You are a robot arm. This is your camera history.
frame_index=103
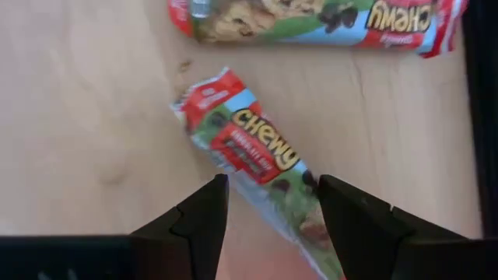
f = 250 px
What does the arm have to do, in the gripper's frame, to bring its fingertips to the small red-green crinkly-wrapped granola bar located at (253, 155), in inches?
left: 0.4 inches / up: 0.4 inches / forward: 0.2 inches

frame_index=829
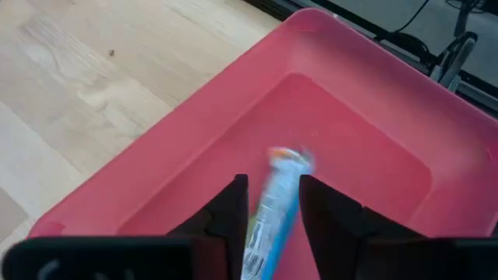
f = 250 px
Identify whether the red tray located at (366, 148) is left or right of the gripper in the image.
right

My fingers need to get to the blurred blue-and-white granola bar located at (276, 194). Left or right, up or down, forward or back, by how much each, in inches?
right: 0.3 inches / down: 1.7 inches / forward: 2.3 inches

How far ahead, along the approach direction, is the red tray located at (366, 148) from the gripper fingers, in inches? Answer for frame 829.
4.7 inches

